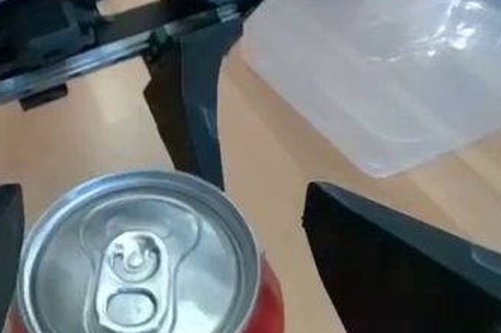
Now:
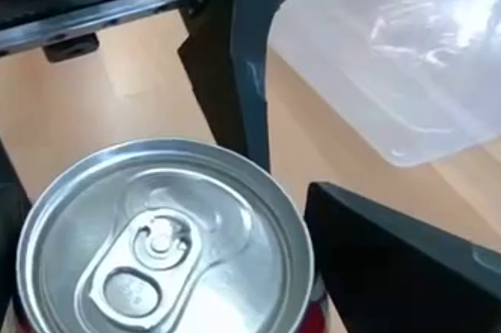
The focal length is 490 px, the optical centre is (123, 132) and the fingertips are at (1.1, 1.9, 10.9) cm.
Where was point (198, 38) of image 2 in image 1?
[157, 83]
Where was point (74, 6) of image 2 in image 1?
[37, 66]
